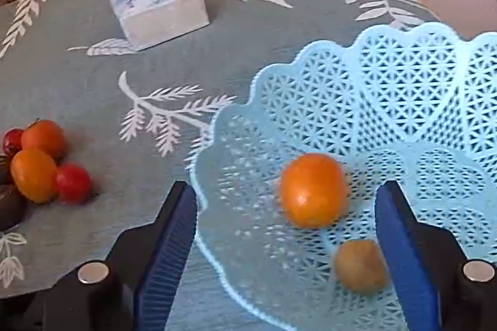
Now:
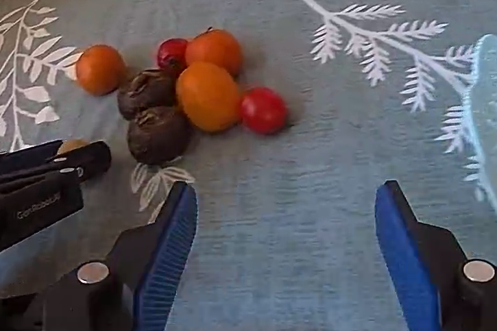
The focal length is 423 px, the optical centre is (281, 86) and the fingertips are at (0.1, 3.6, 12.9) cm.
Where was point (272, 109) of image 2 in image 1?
[81, 182]
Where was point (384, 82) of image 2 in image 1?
[173, 153]
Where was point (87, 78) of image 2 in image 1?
out of view
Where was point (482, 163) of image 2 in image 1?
[208, 219]
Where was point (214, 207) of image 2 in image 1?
[37, 263]
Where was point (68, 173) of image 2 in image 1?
out of view
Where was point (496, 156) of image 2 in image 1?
[233, 210]
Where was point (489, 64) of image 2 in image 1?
[233, 129]
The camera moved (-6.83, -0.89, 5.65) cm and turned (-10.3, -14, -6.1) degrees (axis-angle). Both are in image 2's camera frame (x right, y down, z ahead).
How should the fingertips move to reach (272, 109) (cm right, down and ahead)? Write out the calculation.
Match in image 1: (81, 182)
Lens distortion: too large to triangulate
Estimated depth ≈ 23.1 cm
Right of the camera = (x - centre x) · depth / focal length = (272 - 281) · 23.1 / 423 = -0.5 cm
Down from the camera = (y - centre y) · depth / focal length = (109 - 86) · 23.1 / 423 = 1.3 cm
Offset = (right, down, depth) - fingertips = (-0.5, 1.3, 23.1) - (0.1, 3.6, 12.9) = (-0.6, -2.3, 10.2) cm
If I closed now, would that point be between the fingertips? no
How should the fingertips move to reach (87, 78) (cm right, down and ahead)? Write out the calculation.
Match in image 1: out of view, so can't triangulate
Estimated depth ≈ 28.7 cm
Right of the camera ≈ -14.3 cm
Down from the camera ≈ -0.6 cm
Offset = (right, down, depth) - fingertips = (-14.3, -0.6, 28.7) - (0.1, 3.6, 12.9) = (-14.4, -4.2, 15.8) cm
If I closed now, would that point be between the fingertips? no
